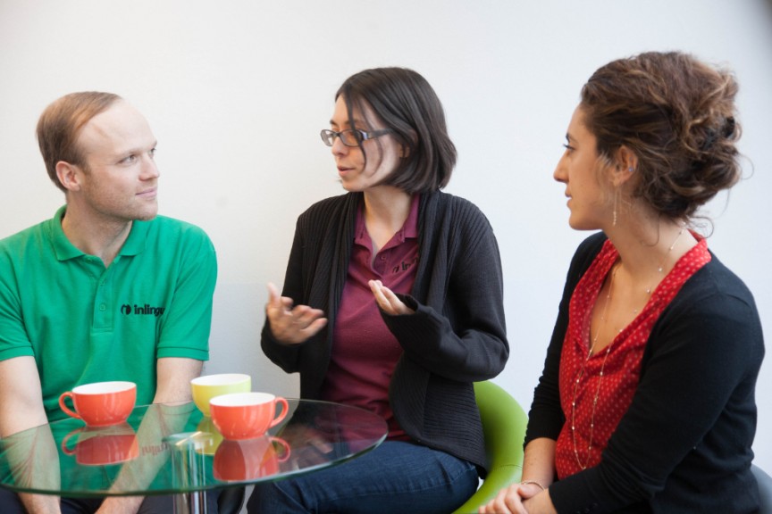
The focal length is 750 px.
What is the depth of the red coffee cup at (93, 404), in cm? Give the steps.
Edges: (58, 404), (136, 399)
True size ≈ 15.4 cm
Size in pixels = √((136 - 58)² + (404 - 399)²) = 78 px
Depth = focal length × true size / size in pixels = 750 × 15.4 / 78 = 148.1 cm
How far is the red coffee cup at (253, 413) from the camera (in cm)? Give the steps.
Edges: (210, 418), (288, 411)
True size ≈ 14.0 cm
Size in pixels = √((288 - 210)² + (418 - 411)²) = 78 px
Depth = focal length × true size / size in pixels = 750 × 14.0 / 78 = 134.6 cm
